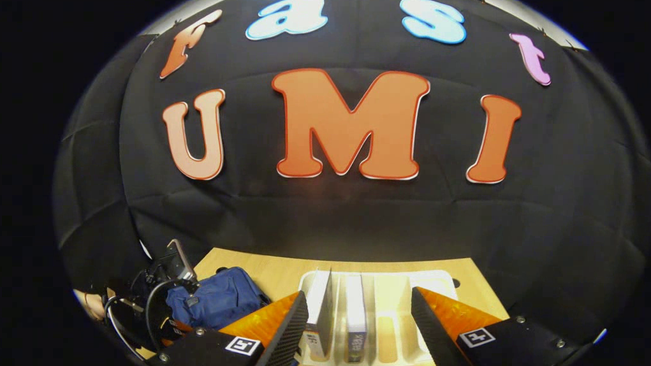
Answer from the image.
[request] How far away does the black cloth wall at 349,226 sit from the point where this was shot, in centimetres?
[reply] Its depth is about 59.6 centimetres.
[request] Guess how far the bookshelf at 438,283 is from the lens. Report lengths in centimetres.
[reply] It's about 35.9 centimetres away.
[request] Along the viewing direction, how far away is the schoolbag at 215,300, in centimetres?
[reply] 39.4 centimetres from the camera.
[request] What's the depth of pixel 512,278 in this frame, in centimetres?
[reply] About 54.2 centimetres.
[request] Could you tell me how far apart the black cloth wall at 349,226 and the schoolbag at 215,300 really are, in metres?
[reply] My estimate is 0.461 metres.
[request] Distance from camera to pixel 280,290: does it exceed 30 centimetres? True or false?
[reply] True.
